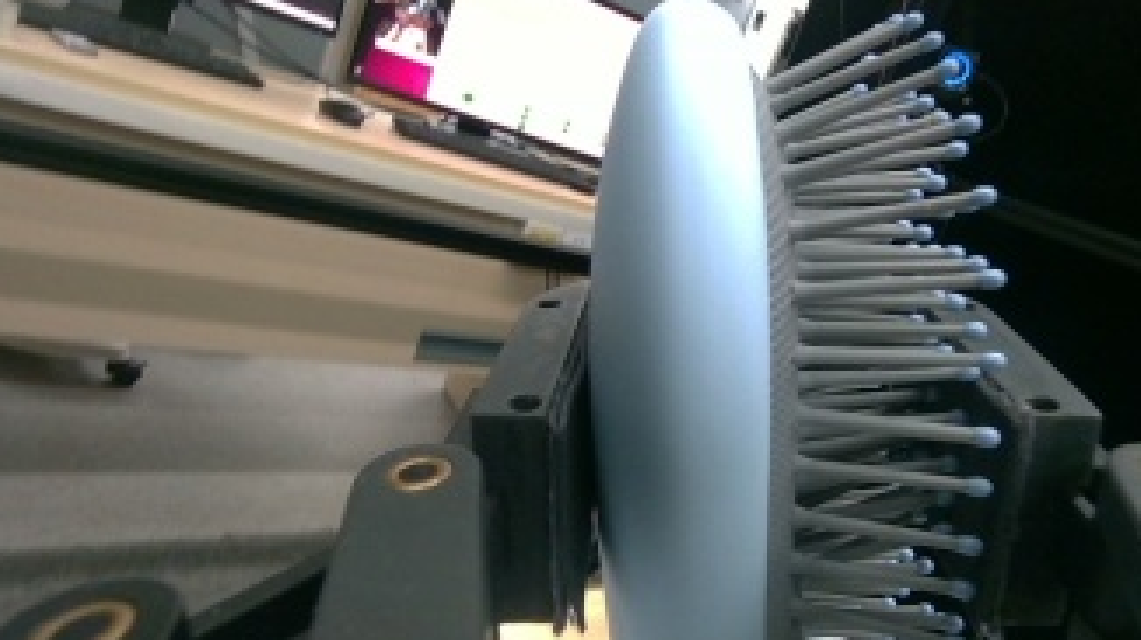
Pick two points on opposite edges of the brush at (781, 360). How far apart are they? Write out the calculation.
True size ≈ 4.6 cm
Endpoints: (593, 360), (1002, 360)
Size in the image = 1002 − 593 = 409 px
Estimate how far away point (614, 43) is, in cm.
177.8
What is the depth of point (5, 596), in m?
1.10
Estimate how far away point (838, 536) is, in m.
0.08
